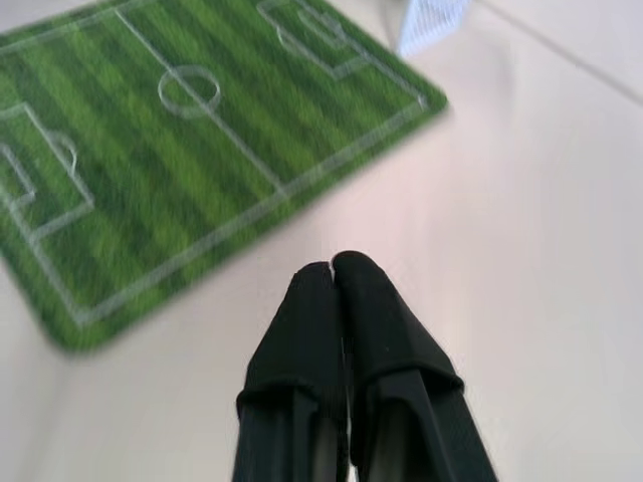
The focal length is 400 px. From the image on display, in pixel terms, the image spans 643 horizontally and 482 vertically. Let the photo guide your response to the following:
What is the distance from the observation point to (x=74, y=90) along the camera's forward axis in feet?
0.661

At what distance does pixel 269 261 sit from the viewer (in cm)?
16.7

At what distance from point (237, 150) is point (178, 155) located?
0.092ft

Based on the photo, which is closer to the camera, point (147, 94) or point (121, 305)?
point (121, 305)

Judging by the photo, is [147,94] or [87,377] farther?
[147,94]

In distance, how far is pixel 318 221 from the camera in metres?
0.180

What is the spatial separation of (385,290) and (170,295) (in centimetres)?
11.0

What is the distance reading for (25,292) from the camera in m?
0.152

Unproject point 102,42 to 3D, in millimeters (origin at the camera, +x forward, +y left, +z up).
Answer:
(219, 119, 111)

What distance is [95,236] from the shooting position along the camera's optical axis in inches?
6.49

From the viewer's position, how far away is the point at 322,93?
218 mm

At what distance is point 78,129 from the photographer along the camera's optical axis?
19.0 cm

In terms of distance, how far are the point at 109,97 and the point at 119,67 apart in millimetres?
23

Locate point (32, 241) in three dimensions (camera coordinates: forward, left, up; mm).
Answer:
(162, 117, 0)

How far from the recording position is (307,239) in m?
0.175

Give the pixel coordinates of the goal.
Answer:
(430, 23)

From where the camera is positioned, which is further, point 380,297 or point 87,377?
point 87,377

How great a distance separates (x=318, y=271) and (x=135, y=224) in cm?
11.7
